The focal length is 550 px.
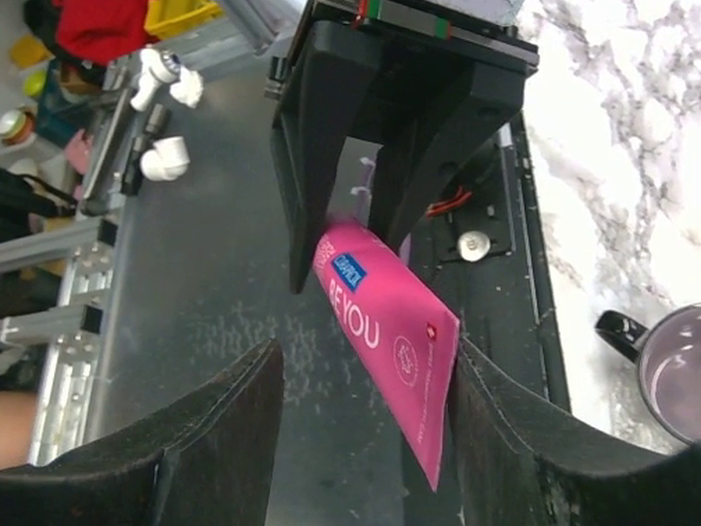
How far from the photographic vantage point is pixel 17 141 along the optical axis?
7.053 feet

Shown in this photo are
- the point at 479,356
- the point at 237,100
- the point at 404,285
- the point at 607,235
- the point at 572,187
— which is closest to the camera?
the point at 479,356

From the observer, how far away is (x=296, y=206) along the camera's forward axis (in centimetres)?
22.5

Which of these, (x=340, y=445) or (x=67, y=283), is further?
(x=67, y=283)

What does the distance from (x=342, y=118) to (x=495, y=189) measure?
34.6 cm

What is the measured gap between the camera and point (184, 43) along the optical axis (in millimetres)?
813

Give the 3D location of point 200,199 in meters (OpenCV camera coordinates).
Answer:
(-0.181, -0.077, 0.677)

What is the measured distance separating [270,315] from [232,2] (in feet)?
1.241

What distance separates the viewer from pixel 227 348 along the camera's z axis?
0.578 metres

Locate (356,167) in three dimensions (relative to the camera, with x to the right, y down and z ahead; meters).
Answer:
(0.007, -0.101, 0.581)

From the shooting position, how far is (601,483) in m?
0.042

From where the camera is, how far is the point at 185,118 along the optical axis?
0.749 meters

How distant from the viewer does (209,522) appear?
0.084m

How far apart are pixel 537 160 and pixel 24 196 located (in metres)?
1.609

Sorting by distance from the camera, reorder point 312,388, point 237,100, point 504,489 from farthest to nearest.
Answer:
1. point 237,100
2. point 312,388
3. point 504,489

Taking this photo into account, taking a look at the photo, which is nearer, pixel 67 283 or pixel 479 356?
pixel 479 356

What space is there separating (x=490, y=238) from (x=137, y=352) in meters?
0.418

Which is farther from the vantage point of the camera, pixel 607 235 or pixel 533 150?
pixel 533 150

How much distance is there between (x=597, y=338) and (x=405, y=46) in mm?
330

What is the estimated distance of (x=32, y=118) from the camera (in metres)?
2.165

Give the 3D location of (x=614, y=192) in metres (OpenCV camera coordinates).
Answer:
(0.227, -0.061, 0.455)

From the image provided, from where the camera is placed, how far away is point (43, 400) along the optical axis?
0.670 metres

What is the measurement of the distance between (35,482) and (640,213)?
0.480m
